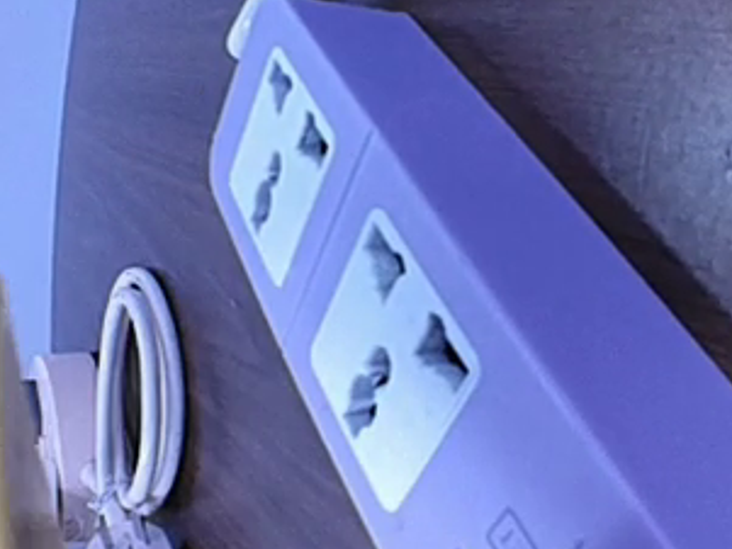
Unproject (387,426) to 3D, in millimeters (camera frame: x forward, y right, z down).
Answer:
(118, 3, 22)

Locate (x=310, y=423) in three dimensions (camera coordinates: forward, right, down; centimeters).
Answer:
(20.9, -1.5, 3.8)

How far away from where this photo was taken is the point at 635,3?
4.59 inches

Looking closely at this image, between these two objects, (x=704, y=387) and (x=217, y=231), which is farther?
(x=217, y=231)

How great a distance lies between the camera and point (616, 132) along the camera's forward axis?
121mm

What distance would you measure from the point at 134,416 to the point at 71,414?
0.055 meters

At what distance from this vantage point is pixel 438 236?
0.108 metres

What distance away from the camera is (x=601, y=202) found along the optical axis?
0.124 metres

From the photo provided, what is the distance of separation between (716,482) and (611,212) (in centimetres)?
5.0

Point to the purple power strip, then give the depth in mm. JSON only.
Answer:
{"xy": [550, 470], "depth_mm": 89}

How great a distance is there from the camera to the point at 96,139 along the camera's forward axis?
0.424 m

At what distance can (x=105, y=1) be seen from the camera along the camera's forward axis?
16.72 inches

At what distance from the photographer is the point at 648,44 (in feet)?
0.378

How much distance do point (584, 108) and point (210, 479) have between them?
197 mm

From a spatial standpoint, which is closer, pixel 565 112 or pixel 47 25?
pixel 565 112

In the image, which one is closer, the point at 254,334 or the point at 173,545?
the point at 254,334

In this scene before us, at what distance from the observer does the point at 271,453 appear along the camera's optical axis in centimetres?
23.0

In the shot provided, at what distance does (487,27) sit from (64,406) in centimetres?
31.3
